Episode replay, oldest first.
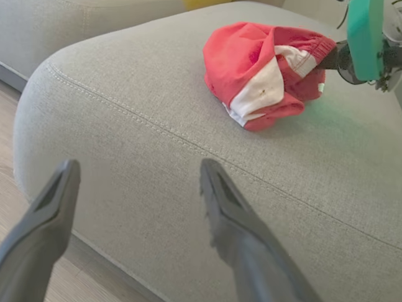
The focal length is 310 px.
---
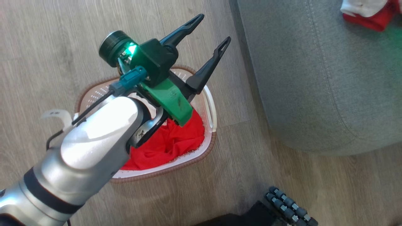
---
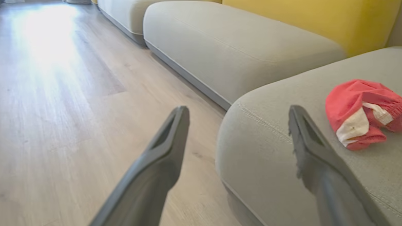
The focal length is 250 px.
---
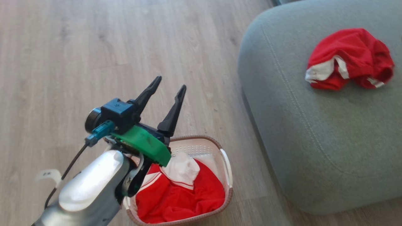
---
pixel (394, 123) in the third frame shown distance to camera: 0.408 meters
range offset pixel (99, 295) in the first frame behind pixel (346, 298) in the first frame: 0.173 meters
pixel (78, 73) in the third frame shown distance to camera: 1.426 meters
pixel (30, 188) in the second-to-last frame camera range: 0.805 meters
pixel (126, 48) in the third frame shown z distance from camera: 1.766 meters
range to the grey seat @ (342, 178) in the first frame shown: 0.329 meters
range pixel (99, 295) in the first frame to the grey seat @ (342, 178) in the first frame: 0.400 meters
